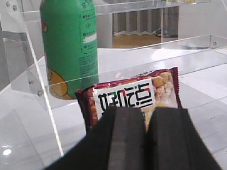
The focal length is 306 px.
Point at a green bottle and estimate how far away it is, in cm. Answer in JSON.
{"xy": [67, 17], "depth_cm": 35.2}
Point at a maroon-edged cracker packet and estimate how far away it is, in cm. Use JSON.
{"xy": [130, 100], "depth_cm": 37.0}
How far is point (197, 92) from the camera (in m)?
0.643
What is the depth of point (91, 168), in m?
0.076
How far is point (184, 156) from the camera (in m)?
0.084
